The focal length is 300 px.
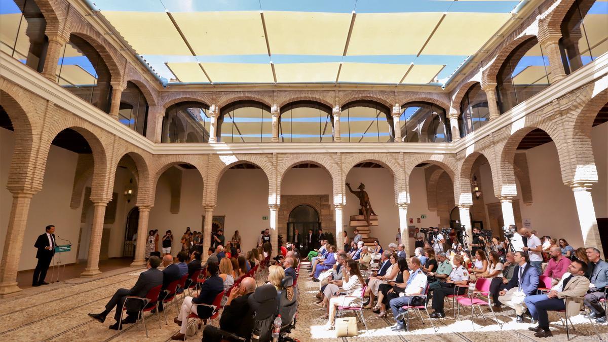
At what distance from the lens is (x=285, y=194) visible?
47.8 feet

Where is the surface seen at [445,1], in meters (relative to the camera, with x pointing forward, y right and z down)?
(7.57, 3.63, -4.35)

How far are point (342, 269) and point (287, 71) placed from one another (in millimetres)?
7961

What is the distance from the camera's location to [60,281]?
25.5ft

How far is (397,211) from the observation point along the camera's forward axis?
46.8 feet

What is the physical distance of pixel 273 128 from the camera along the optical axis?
485 inches

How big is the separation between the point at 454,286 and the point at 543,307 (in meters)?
1.31

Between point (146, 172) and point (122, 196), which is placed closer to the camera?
point (146, 172)

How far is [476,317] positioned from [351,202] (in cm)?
964

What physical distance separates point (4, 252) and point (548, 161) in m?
16.7

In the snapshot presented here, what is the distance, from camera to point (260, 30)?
8641 mm

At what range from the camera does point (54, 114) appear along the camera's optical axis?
739 centimetres

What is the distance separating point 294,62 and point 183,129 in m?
6.02

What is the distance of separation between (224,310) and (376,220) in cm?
1106

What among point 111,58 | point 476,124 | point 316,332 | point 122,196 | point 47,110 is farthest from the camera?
point 122,196

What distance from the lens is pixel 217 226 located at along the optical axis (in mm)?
14172

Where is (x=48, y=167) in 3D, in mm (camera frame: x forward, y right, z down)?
(10109, -8747, -104)

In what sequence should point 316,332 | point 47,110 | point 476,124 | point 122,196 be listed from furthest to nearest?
point 122,196 > point 476,124 > point 47,110 > point 316,332

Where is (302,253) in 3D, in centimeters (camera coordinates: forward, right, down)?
(1418, -6, 394)

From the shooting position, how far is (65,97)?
766 cm

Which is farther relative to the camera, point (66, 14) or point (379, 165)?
point (379, 165)

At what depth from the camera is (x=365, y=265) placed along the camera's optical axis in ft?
27.2

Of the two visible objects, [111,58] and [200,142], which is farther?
[200,142]
